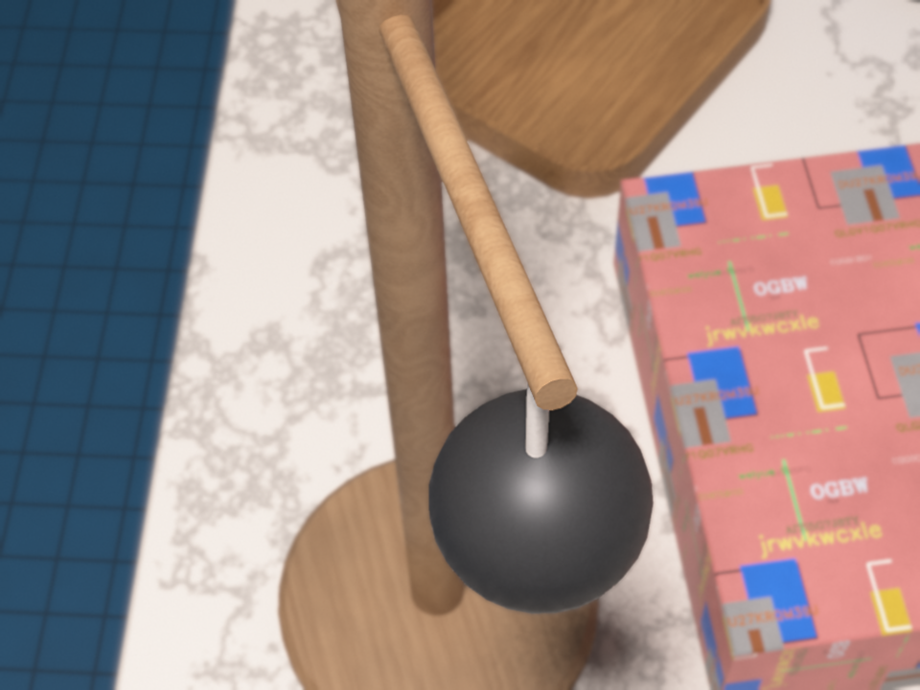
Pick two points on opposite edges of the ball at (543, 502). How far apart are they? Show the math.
True size ≈ 3.8 cm
Edges: (429, 490), (650, 515)
Size in pixels = √((650 − 429)² + (515 − 490)²) = 222 px
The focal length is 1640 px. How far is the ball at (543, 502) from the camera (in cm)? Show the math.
Distance from the camera = focal length × true size ÷ size in pixels = 1640 × 3.8 ÷ 222 = 28.1 cm
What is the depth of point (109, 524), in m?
1.284
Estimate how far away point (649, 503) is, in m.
0.284
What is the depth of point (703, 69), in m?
0.679
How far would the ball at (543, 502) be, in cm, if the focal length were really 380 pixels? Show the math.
Distance from the camera = focal length × true size ÷ size in pixels = 380 × 3.8 ÷ 222 = 6.5 cm
